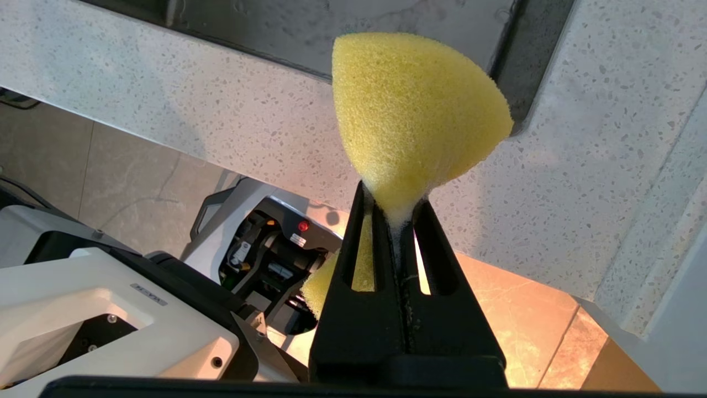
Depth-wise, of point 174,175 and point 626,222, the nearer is point 626,222.
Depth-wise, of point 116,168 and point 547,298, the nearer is point 547,298.
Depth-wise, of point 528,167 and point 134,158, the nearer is point 528,167.
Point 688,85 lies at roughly 25.3 cm from the camera.
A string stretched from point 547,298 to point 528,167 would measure 109.6 cm.
